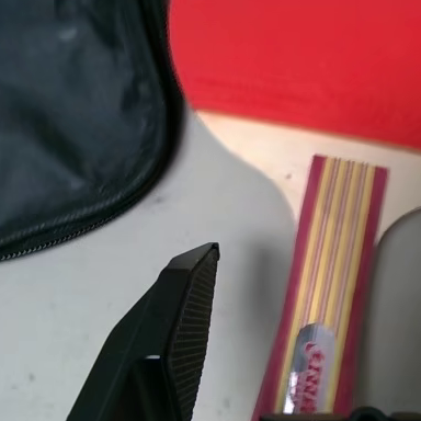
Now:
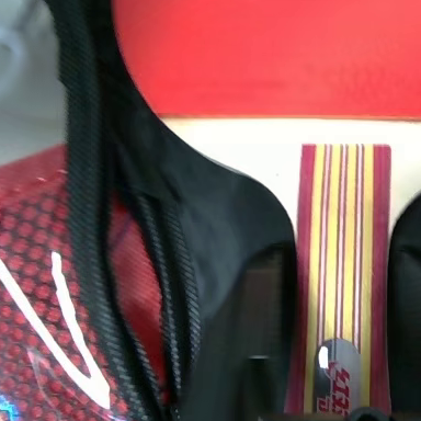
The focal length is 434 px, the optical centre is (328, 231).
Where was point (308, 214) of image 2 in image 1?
moved
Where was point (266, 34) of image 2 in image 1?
out of view
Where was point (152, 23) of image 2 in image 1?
out of view
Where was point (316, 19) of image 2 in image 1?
out of view
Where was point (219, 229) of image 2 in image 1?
out of view
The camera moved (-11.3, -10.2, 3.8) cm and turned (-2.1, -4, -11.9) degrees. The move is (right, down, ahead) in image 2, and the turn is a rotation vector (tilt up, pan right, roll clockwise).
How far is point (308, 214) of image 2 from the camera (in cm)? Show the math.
Match in image 1: it moved, so can't triangulate
Depth by eye ≈ 12.8 cm
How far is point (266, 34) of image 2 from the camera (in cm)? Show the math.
Match in image 1: out of view, so can't triangulate
Depth by eye ≈ 13.2 cm
